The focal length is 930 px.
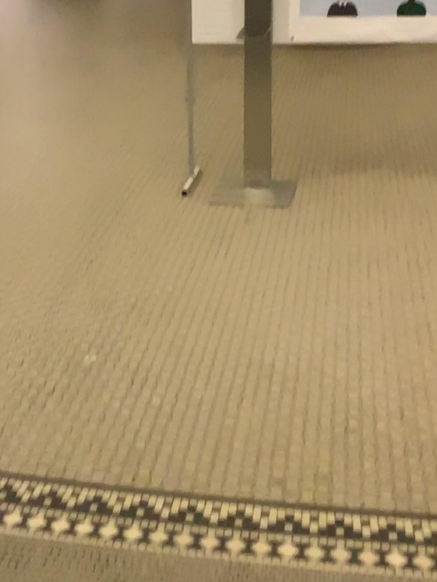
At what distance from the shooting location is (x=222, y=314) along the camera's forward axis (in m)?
3.47

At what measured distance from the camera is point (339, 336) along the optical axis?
332 cm

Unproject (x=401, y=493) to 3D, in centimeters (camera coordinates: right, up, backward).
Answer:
(47, -52, -250)

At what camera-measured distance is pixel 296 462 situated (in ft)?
8.59

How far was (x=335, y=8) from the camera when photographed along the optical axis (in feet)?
14.3

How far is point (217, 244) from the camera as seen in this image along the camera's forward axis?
4089 mm

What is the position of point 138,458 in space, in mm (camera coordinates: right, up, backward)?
(-224, -464, -2634)

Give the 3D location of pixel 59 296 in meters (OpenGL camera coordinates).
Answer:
(-0.62, -0.02, -3.61)

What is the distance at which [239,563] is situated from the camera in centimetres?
226

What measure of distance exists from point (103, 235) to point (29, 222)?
38 centimetres

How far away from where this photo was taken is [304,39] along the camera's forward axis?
14.3 ft

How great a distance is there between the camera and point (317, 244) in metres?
4.11

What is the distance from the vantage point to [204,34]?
443 cm
